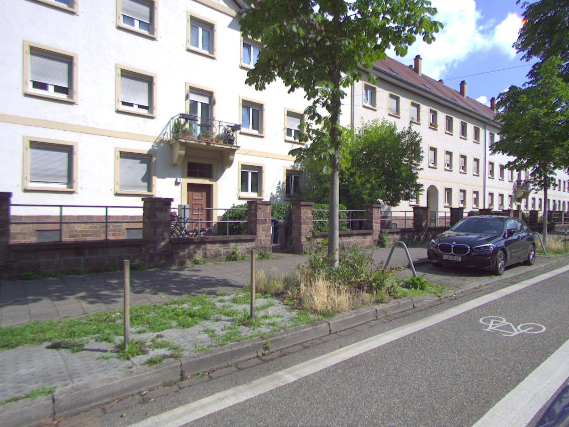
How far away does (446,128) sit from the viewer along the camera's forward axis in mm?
28783

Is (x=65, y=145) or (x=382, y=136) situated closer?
(x=65, y=145)

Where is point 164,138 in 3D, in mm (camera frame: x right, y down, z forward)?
(-4853, -2898, 14400)

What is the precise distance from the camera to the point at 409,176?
16.6 m

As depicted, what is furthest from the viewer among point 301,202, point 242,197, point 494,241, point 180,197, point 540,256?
point 242,197

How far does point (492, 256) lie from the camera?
329 inches

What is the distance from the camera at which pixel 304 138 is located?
6.01 metres

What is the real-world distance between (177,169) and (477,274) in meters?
11.5

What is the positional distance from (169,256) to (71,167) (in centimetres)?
679

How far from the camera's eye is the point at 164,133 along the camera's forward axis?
47.3 feet

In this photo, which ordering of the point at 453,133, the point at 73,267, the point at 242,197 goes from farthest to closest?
the point at 453,133, the point at 242,197, the point at 73,267

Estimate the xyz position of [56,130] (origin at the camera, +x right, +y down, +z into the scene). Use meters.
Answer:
(-7.71, -2.69, 12.15)

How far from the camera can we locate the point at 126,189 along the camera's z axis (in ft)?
44.9

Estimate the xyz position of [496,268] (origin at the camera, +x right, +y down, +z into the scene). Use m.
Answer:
(5.32, 1.32, 8.72)

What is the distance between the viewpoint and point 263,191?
17.5 metres

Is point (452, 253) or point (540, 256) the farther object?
point (540, 256)

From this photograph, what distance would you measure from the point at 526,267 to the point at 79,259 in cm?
1125

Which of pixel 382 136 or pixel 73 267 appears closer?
pixel 73 267

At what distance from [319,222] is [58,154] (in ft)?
30.2

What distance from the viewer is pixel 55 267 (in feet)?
23.0

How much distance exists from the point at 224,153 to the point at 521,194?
37.4m

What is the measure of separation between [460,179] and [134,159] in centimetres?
2696

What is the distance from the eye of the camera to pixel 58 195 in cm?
1222
